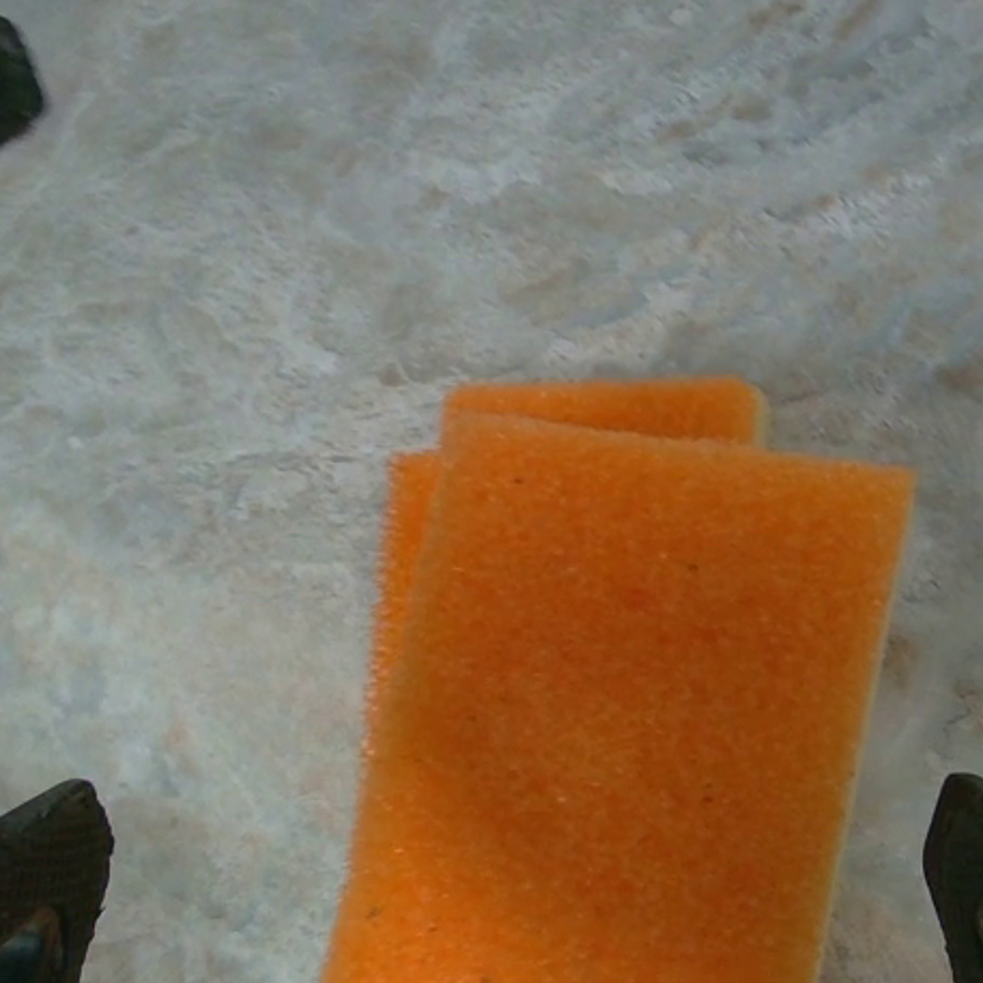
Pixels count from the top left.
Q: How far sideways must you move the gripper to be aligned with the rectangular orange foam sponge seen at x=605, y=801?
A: 0.5 in right
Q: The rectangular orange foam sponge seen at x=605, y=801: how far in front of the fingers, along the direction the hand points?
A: 0.7 in
